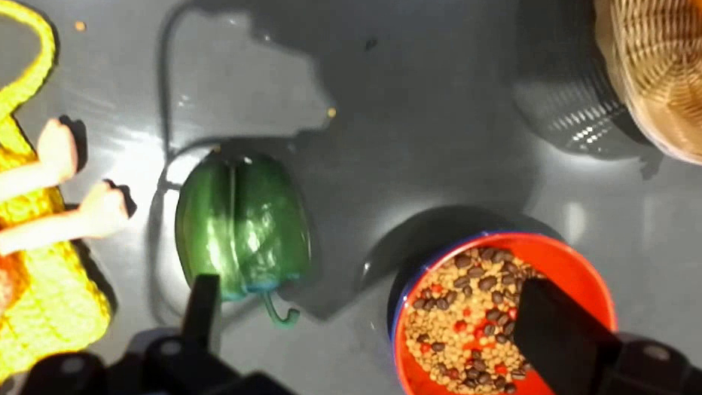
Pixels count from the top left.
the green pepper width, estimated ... 7 cm.
